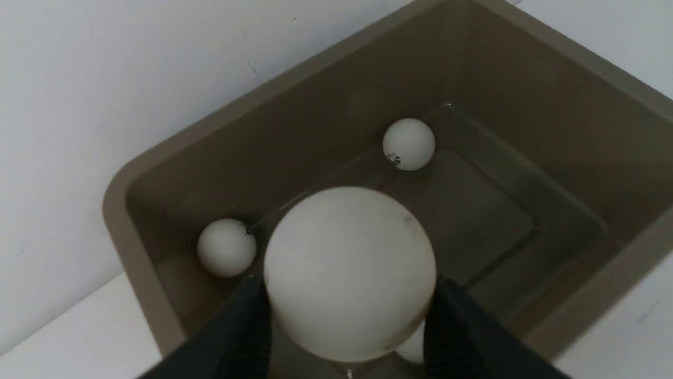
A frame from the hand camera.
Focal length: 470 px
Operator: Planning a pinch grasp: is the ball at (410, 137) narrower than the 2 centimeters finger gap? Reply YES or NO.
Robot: NO.
